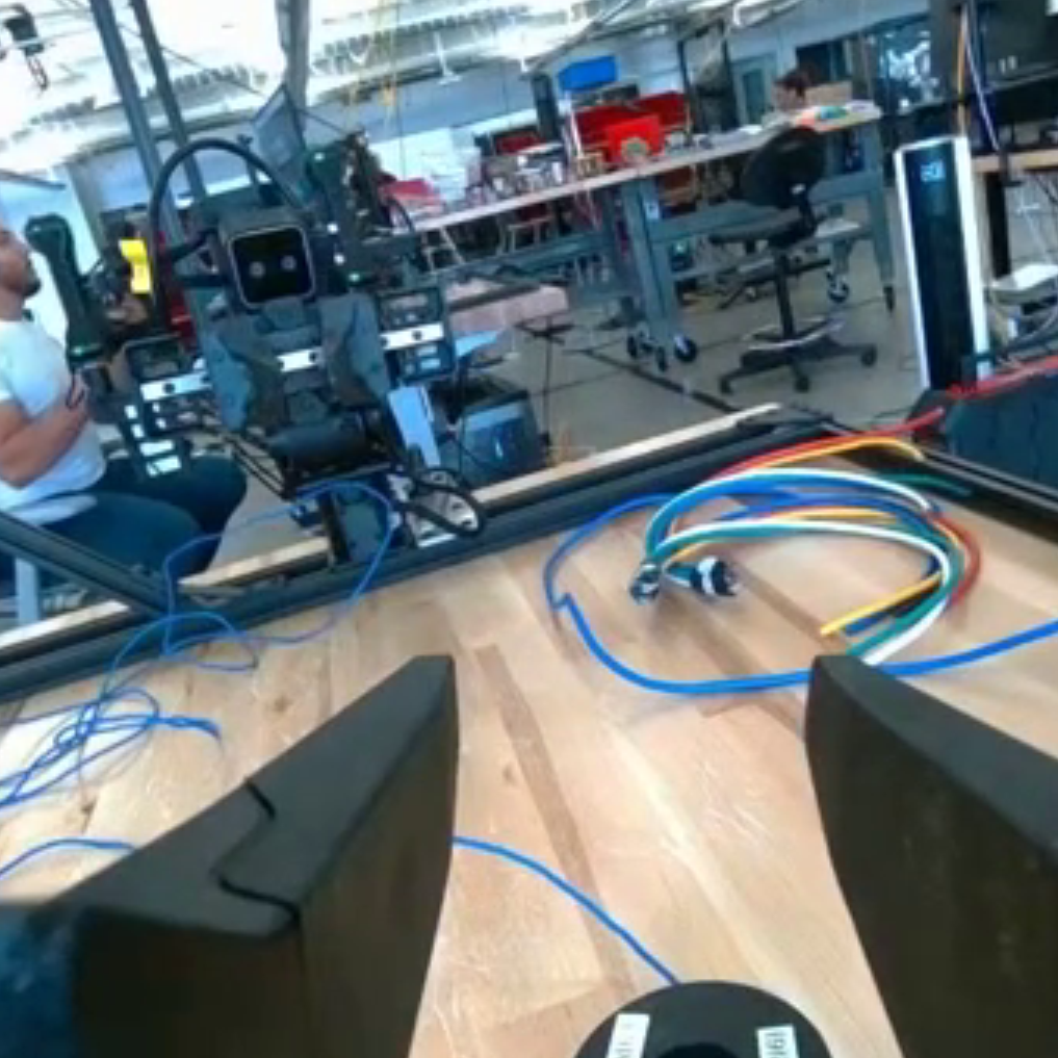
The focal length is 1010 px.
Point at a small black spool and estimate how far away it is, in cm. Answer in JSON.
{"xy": [728, 1053], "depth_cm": 25.6}
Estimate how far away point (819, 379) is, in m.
3.529
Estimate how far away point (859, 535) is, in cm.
55.3
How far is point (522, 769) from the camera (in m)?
0.417
